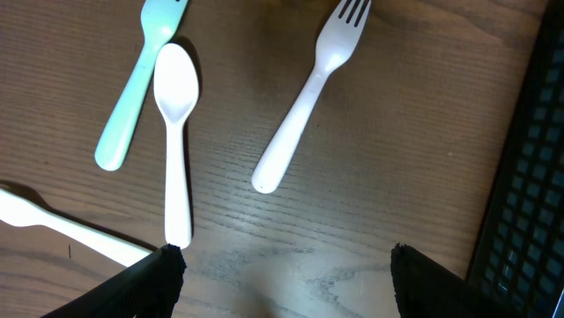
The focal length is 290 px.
Input: If we keep only the pixel columns to the left of the white serving spoon located at (177, 87)'s center, is the fork located at (339, 35)'s center kept?
Output: No.
Input: If the arm was aimed at the fork located at (339, 35) but stopped at the white serving spoon located at (177, 87), on which side of its target did it miss, right or left?
Output: Left.
